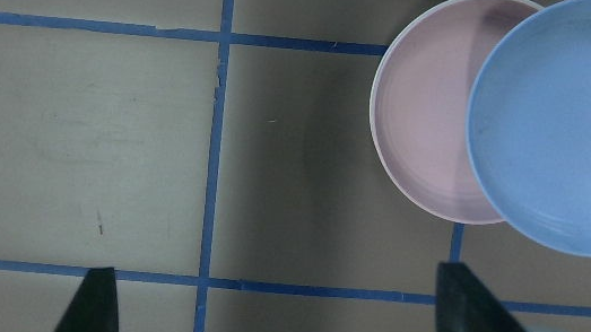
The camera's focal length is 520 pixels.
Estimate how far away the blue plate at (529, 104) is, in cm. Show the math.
Physical span ≈ 18.0 cm
Edge pixels: (528, 18), (528, 236)
Span in pixels = 236 - 18 = 218 px
Distance from the camera = focal length · physical span / span in pixels = 520 · 18.0 / 218 = 42.9 cm
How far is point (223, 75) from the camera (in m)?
0.491
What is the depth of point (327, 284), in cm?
51.7
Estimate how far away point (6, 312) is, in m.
0.521
